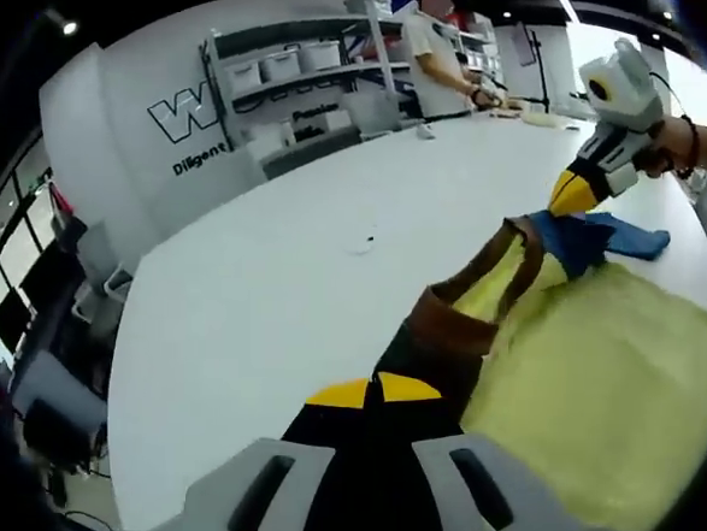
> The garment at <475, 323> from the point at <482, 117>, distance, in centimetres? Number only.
144.2
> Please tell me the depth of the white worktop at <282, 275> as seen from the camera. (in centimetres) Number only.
33.5
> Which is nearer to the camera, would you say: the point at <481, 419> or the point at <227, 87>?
point at <481, 419>
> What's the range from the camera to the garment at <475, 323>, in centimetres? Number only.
11.4
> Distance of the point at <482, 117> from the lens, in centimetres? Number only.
109.5
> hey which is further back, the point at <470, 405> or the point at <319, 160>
point at <319, 160>
